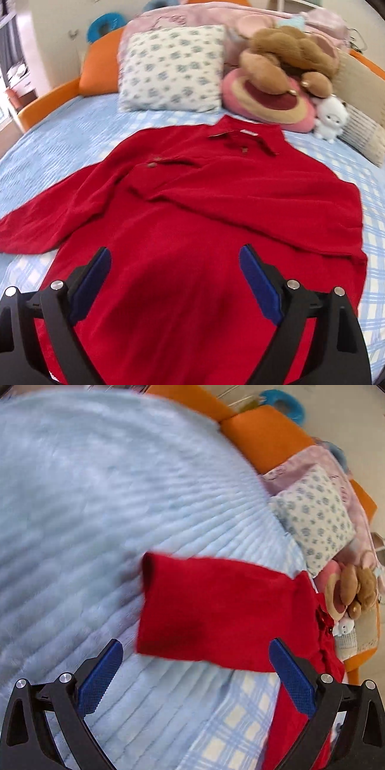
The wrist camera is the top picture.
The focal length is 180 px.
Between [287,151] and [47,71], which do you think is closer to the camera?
[287,151]

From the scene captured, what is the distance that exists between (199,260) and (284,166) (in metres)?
0.268

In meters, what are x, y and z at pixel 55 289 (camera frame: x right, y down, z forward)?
(-0.060, 0.043, 0.055)

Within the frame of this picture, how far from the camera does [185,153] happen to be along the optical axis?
0.396 meters

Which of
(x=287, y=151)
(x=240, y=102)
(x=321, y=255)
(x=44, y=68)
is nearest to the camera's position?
(x=321, y=255)

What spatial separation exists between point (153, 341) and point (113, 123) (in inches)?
25.16

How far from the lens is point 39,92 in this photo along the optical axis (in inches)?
33.53

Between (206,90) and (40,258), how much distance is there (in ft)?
2.139

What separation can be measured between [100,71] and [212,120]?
2.357ft

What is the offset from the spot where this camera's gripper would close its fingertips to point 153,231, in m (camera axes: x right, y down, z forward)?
(-0.046, 0.018, 0.136)

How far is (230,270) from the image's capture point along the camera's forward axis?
0.716 feet

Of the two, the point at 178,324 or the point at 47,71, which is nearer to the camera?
the point at 178,324

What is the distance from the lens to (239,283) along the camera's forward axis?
0.673 feet

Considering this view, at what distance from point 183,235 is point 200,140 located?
0.264m

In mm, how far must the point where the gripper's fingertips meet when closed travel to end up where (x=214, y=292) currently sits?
117

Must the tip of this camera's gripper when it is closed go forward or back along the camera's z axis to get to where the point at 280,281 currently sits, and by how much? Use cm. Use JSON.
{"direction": "back", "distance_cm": 5.5}

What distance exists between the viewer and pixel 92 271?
0.078 metres

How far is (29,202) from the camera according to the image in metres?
0.331

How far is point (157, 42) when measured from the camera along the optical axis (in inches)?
19.15

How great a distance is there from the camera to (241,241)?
0.246m

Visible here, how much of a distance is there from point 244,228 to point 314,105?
530 millimetres

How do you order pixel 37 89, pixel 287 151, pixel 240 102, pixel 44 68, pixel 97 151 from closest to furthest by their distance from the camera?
pixel 287 151 → pixel 97 151 → pixel 240 102 → pixel 44 68 → pixel 37 89

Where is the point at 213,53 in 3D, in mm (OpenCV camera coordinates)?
(87, -490, 502)

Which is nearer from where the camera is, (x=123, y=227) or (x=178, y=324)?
(x=178, y=324)

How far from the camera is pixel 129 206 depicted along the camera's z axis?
0.297m

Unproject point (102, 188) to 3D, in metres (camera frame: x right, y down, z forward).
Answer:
(-0.161, -0.008, 0.298)

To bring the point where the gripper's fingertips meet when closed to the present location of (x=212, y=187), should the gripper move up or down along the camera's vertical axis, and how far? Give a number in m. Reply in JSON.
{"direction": "up", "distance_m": 0.047}
